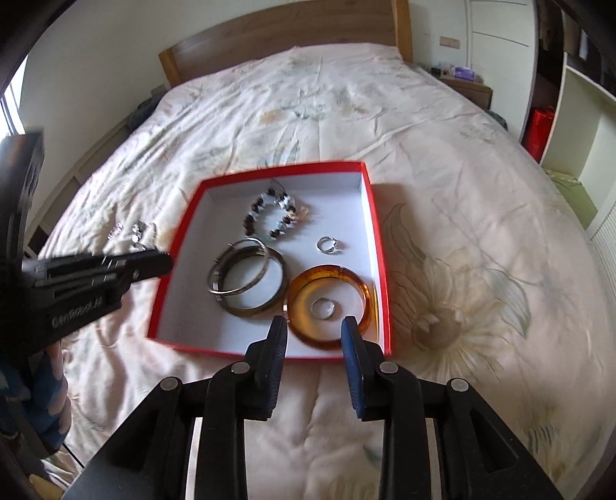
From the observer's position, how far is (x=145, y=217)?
34.4 centimetres

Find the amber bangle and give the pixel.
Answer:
[331,304]

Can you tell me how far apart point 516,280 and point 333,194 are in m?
0.22

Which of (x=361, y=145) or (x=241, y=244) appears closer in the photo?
(x=241, y=244)

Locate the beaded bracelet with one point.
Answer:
[275, 215]

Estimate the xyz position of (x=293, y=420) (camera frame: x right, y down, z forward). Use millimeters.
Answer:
(-15, 117, 147)

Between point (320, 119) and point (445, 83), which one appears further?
point (445, 83)

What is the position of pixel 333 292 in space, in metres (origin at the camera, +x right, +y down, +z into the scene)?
(0.017, 0.027, 0.210)

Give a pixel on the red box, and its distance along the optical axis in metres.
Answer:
[375, 246], 0.198 metres

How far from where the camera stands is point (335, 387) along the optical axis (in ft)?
0.53

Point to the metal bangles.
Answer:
[246,277]

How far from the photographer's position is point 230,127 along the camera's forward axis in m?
0.48

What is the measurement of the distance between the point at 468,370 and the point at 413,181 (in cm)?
21.3

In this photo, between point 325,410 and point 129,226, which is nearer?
point 325,410

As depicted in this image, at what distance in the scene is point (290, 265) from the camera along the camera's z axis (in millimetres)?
229

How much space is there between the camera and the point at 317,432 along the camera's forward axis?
0.14m

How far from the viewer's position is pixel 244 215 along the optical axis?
0.891ft

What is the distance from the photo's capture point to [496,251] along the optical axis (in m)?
0.19

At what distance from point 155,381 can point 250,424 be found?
0.374 feet

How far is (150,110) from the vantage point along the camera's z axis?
125.6 centimetres

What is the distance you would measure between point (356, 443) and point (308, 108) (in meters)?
0.59
